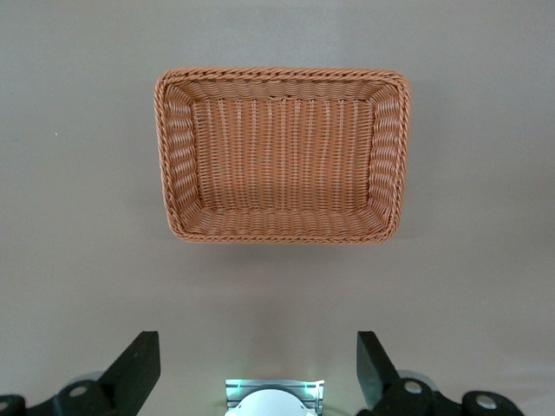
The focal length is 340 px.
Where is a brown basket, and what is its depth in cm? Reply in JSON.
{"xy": [278, 155], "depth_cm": 52.3}
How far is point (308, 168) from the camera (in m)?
0.530
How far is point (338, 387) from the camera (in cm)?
65.6
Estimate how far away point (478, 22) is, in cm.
47.3
